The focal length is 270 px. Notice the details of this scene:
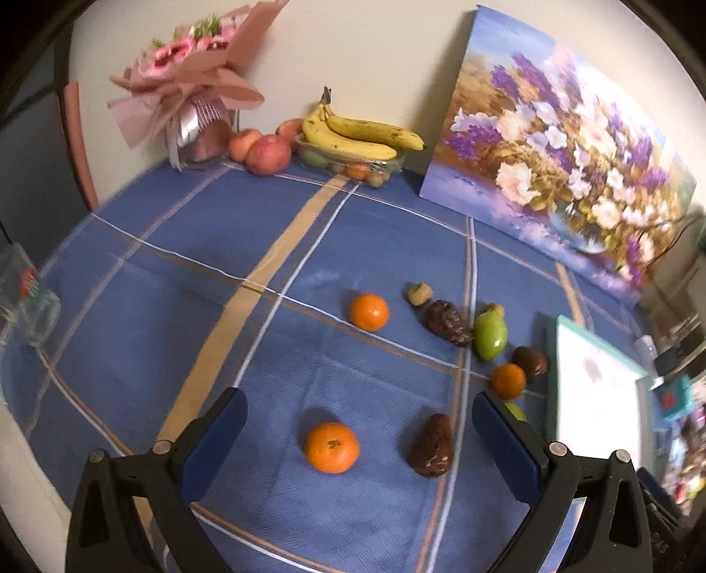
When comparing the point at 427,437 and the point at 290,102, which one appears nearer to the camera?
the point at 427,437

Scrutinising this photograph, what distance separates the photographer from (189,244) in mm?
276

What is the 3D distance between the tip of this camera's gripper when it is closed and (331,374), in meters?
0.095

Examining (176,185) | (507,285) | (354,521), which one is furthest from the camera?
(176,185)

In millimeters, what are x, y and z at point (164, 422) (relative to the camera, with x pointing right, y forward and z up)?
(-156, 165, -91)

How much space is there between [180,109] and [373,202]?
34.4 centimetres

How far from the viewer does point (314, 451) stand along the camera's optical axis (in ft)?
0.528

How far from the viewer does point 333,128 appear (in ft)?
1.274

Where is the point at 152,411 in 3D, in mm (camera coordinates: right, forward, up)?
(-170, 166, -85)

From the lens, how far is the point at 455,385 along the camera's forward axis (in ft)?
0.768

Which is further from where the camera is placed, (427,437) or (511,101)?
(511,101)

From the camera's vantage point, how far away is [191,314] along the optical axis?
22.6 cm

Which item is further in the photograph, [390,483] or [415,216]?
[415,216]

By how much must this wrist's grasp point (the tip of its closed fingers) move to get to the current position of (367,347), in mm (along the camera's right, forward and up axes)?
(10, 111, 0)

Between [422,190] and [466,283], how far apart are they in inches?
7.73

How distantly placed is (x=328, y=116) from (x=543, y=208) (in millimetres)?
404

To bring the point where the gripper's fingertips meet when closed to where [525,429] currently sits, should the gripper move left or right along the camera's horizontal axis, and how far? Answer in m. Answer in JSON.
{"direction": "right", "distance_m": 0.056}

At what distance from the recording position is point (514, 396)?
217mm

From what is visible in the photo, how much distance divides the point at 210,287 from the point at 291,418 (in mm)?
156

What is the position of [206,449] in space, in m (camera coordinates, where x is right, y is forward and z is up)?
(-0.047, 0.067, -0.044)

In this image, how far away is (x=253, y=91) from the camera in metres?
0.263

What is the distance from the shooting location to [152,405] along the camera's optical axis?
0.555 ft

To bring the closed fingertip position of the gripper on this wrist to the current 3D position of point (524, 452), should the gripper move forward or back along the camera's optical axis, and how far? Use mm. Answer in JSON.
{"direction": "back", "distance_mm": 69}

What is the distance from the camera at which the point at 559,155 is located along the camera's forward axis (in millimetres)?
296

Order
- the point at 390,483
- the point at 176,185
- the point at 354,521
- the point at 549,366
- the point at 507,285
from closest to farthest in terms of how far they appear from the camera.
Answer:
1. the point at 354,521
2. the point at 390,483
3. the point at 549,366
4. the point at 507,285
5. the point at 176,185

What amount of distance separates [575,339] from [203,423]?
0.413 m

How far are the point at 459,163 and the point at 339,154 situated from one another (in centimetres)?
19.2
